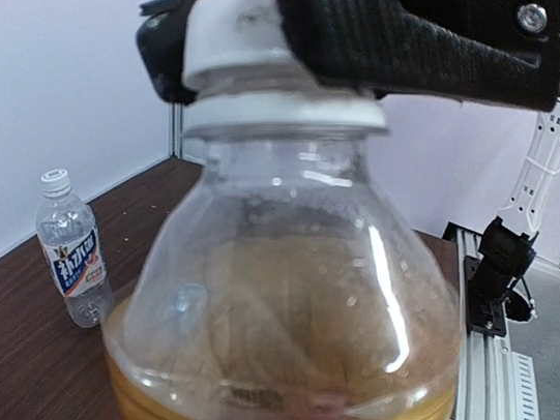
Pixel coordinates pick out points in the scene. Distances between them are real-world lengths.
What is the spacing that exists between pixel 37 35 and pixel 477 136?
32.46 inches

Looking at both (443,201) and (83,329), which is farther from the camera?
(443,201)

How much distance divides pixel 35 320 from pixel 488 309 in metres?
0.662

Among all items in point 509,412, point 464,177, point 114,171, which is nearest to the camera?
point 509,412

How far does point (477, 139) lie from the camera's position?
2.015 feet

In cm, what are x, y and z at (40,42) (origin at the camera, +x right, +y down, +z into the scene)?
(-39.8, -28.6, 44.4)

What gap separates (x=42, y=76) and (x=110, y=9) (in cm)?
19.4

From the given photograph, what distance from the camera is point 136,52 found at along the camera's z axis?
66.3 centimetres

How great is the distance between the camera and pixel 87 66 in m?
0.557

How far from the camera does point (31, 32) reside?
42.0 cm

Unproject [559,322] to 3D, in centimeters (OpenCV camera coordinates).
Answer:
(50.4, 19.3, 46.2)

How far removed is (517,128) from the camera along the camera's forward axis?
57.1 centimetres

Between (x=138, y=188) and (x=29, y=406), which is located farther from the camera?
(x=138, y=188)

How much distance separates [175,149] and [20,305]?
59.2 cm

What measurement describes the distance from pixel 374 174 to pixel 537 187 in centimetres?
38.4

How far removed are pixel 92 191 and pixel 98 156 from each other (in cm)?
7.5

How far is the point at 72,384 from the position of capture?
30.3 cm

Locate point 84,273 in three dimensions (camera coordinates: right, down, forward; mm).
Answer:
(-216, 67, 338)

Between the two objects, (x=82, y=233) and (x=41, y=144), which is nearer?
(x=82, y=233)

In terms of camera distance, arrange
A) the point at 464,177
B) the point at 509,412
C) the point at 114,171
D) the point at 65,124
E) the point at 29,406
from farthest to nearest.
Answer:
the point at 114,171 > the point at 464,177 > the point at 65,124 > the point at 509,412 > the point at 29,406

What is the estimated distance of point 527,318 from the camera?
1.529ft

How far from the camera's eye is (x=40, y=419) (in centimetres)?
25.6

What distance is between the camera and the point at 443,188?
2.253 feet
